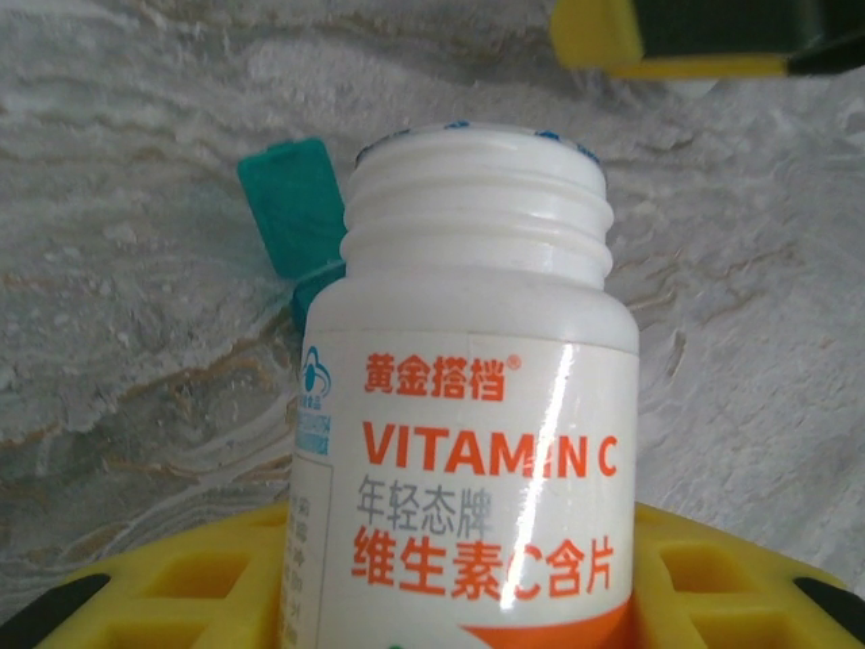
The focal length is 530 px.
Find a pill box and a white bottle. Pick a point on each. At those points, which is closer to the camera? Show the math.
Pill box: pixel (291, 217), depth ~ 16.1 cm
White bottle: pixel (473, 406), depth ~ 5.5 cm
Comparison: 5.5 < 16.1
Answer: white bottle
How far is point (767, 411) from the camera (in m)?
0.23
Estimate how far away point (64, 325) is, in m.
0.17
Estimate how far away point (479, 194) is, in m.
0.06
